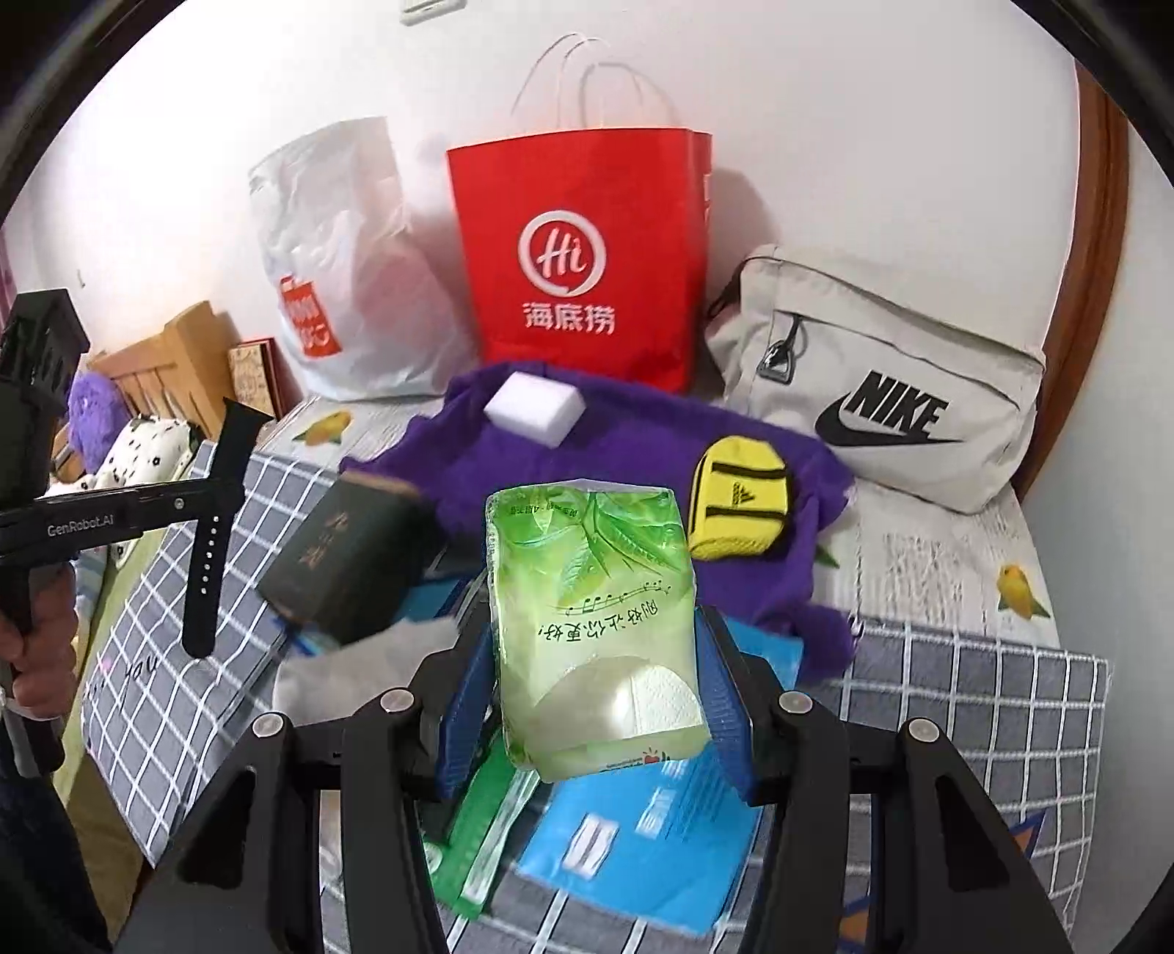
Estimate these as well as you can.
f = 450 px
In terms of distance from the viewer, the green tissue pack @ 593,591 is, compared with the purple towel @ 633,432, closer.
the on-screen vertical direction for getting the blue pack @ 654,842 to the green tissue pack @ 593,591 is up
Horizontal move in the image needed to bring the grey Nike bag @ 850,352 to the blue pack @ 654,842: left.
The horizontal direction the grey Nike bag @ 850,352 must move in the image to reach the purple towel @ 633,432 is left.
